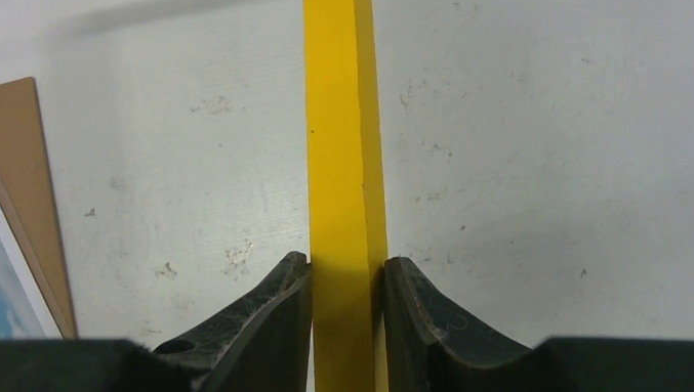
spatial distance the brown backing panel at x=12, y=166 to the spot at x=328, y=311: 45 centimetres.
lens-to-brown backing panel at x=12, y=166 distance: 44 centimetres.
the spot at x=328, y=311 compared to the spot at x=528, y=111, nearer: The spot at x=328, y=311.
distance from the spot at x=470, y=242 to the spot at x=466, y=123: 10 centimetres.
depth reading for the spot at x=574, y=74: 38 centimetres.
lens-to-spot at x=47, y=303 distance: 43 centimetres.
